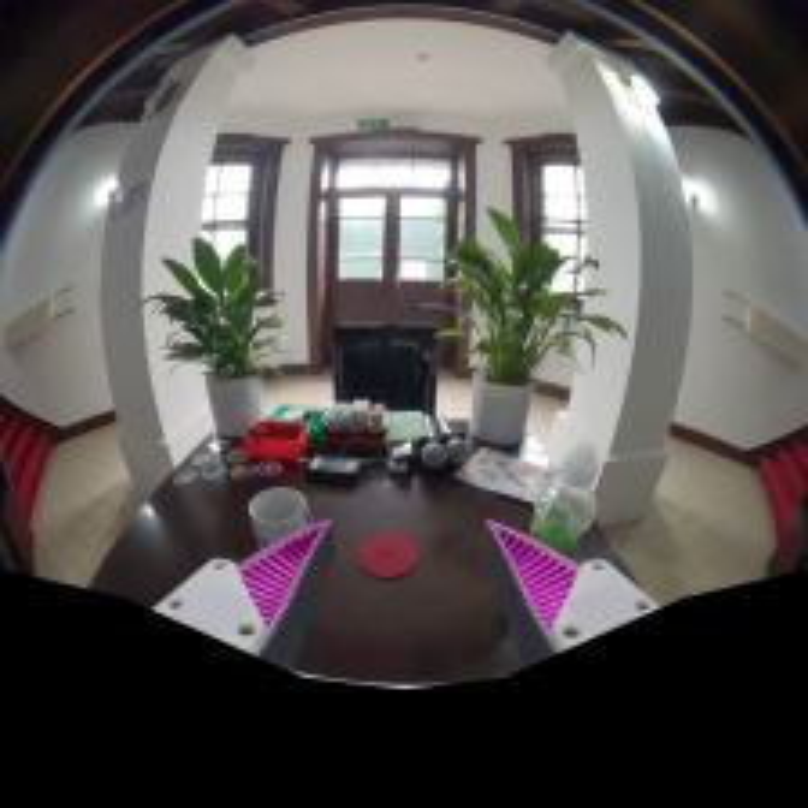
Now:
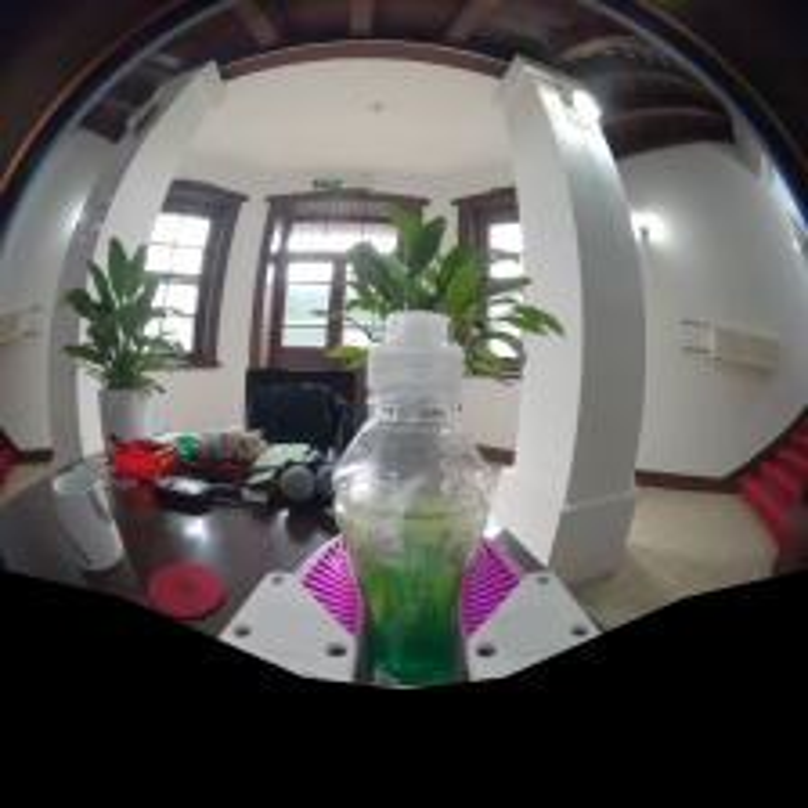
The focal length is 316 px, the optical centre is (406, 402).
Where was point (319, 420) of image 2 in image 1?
[410, 375]
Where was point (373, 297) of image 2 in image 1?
[479, 295]
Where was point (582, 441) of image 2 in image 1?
[628, 404]
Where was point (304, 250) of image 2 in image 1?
[354, 186]
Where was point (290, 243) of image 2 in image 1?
[339, 179]
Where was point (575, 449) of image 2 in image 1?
[622, 409]
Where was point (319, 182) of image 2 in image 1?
[364, 121]
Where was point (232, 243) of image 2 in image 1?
[279, 185]
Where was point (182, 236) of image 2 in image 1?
[222, 184]
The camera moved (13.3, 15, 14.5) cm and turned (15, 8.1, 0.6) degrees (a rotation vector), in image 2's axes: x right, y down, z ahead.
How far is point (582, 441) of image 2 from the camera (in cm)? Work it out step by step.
Same point in image 1: (628, 404)
Lens distortion: too large to triangulate
Depth by eye ≈ 101.9 cm
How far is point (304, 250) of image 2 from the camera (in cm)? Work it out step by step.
Same point in image 1: (354, 186)
Lens distortion: too large to triangulate
Depth by eye ≈ 335.5 cm
